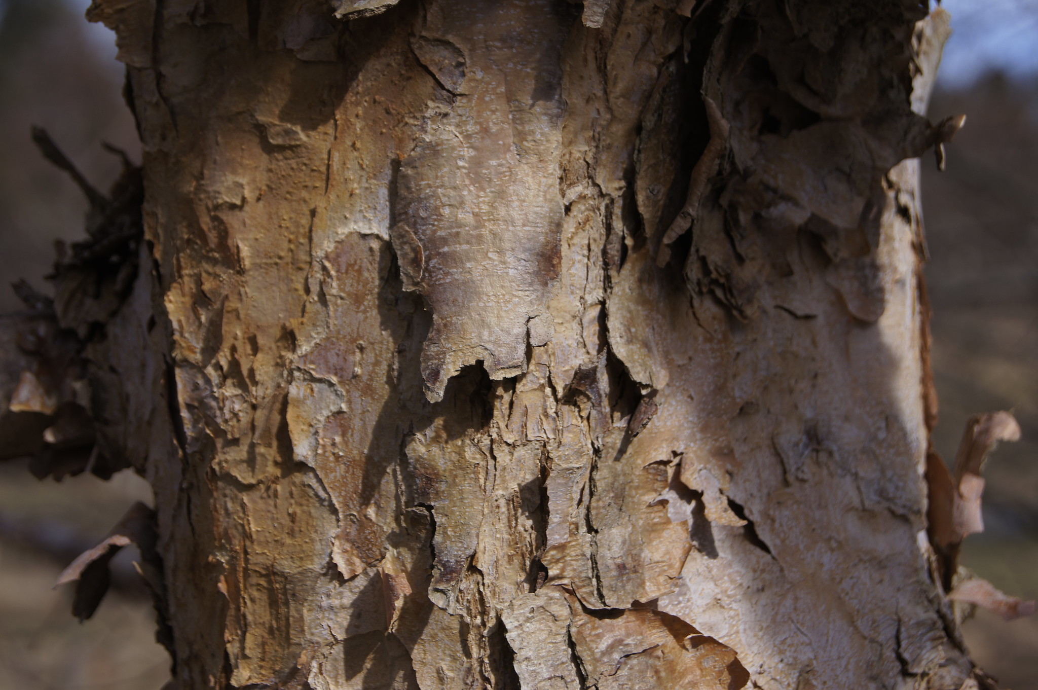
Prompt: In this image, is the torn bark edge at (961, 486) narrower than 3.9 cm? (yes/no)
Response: yes

